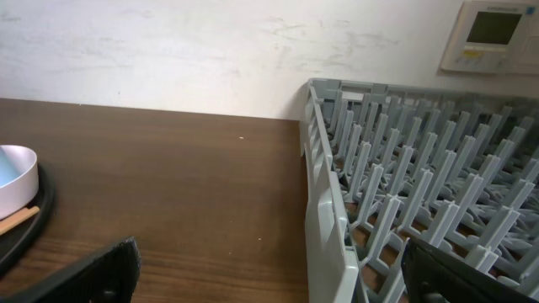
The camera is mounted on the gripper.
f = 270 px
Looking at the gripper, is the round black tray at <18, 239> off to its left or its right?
Left!
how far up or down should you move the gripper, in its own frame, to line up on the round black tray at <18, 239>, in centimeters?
You'd move 13.6 centimeters down.
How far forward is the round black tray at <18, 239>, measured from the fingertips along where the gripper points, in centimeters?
15.1 centimeters along the approach axis.
